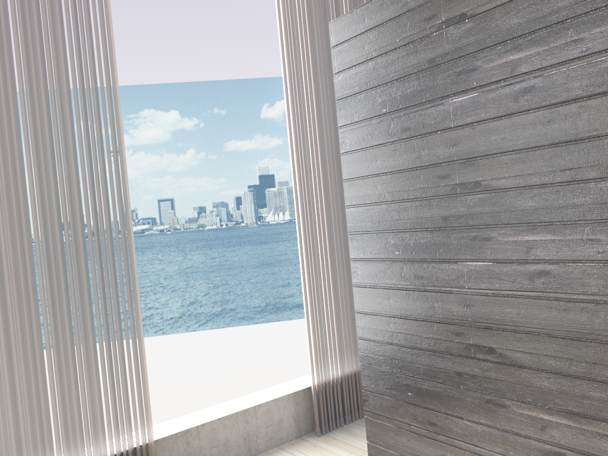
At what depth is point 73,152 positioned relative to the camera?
87.5 inches

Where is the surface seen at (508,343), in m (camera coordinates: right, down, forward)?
(0.74, 0.42, 1.90)

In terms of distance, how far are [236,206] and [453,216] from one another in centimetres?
2975

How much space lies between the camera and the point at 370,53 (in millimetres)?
2306

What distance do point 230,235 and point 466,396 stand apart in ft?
97.6

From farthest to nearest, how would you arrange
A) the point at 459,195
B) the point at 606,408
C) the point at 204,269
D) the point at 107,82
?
1. the point at 204,269
2. the point at 107,82
3. the point at 459,195
4. the point at 606,408

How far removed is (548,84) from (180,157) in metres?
30.6

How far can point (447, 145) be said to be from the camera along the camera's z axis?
2.03m

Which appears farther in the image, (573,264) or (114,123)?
(114,123)

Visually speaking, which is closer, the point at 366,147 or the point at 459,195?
the point at 459,195

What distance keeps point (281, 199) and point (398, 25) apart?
29.7 metres

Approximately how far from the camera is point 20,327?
2.07 meters

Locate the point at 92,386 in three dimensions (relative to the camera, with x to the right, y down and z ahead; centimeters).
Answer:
(-91, 68, 226)

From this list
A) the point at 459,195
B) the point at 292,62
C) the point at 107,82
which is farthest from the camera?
the point at 292,62

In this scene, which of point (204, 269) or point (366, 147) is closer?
point (366, 147)

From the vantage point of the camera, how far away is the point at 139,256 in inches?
1208

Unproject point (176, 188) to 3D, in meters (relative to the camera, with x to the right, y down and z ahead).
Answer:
(-7.48, -2.32, 30.93)

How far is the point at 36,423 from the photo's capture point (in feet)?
6.84

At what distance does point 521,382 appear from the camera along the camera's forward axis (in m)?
1.87

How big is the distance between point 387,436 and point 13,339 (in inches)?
64.8

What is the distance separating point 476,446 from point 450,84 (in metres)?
1.40

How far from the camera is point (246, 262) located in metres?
31.5

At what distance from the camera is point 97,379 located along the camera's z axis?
2.25 m
